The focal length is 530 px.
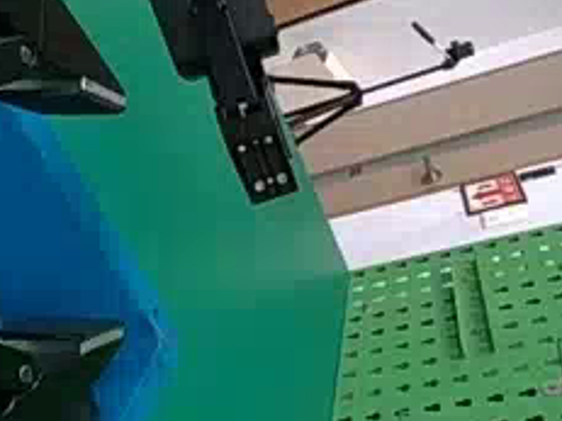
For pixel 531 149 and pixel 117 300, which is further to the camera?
pixel 531 149

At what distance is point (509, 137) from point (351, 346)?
1.11 metres

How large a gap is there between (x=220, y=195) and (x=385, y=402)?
441 mm

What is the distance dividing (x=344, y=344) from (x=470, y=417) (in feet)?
1.00

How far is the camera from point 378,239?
1493 millimetres

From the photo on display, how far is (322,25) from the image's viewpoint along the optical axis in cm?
299.9

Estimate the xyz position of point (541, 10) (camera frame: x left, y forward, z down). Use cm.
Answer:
(-143.7, 274.9, -110.6)

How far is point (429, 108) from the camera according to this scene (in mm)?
2228

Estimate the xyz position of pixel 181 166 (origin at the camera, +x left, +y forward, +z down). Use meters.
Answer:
(0.120, 0.667, -0.054)

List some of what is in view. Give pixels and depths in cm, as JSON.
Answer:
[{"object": "blue bin", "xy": [27, 181], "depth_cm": 31.4}]

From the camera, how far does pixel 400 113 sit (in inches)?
91.06

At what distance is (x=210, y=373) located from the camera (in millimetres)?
593

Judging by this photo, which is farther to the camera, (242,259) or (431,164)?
(431,164)

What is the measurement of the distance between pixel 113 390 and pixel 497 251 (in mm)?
923

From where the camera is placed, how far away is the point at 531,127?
5.744 ft

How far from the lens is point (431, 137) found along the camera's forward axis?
6.449 ft

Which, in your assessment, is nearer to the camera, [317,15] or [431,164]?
[431,164]

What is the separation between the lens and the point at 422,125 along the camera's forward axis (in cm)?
209.9
